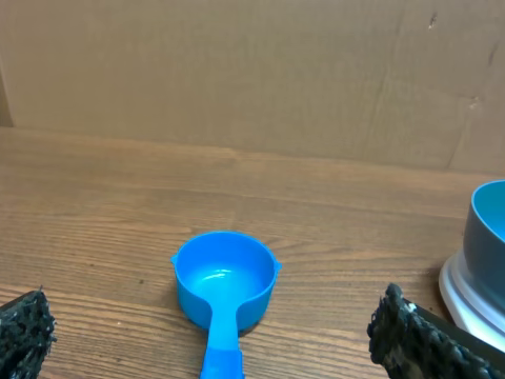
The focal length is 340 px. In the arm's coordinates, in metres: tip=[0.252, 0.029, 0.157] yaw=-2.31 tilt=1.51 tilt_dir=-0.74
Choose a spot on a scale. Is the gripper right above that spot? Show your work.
Scale: at (479, 317)
Spot straight below the gripper: below the picture
Error right in the picture ≈ 0.223 m
Error up in the picture ≈ 0.125 m
Picture right, in the arm's axes = (cos(yaw), sin(yaw)) = (cos(-2.31), sin(-2.31)) = (-0.674, -0.739)
Picture up, in the arm's axes = (-sin(yaw), cos(yaw)) = (0.739, -0.674)
Move = error right * picture right + error up * picture up = 0.223 * (-0.674, -0.739) + 0.125 * (0.739, -0.674) = (-0.058, -0.249) m
Target = tip + move = (0.252, 0.029) + (-0.058, -0.249) = (0.194, -0.220) m
Length of the move = sqrt((-0.058)^2 + (-0.249)^2) = 0.256 m
Lined up (within 0.02 m)? 0.256 >= 0.02, so no
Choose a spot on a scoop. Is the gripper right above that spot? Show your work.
Scoop: at (226, 266)
Spot straight below the gripper: below the picture
Error right in the picture ≈ 0.017 m
Error up in the picture ≈ 0.190 m
Picture right, in the arm's axes = (cos(yaw), sin(yaw)) = (cos(-2.31), sin(-2.31)) = (-0.674, -0.739)
Picture up, in the arm's axes = (-sin(yaw), cos(yaw)) = (0.739, -0.674)
Move = error right * picture right + error up * picture up = 0.017 * (-0.674, -0.739) + 0.190 * (0.739, -0.674) = (0.129, -0.141) m
Target = tip + move = (0.252, 0.029) + (0.129, -0.141) = (0.381, -0.112) m
Length of the move = sqrt(0.129^2 + (-0.141)^2) = 0.191 m
Lined up (within 0.02 m)? 0.191 >= 0.02, so no
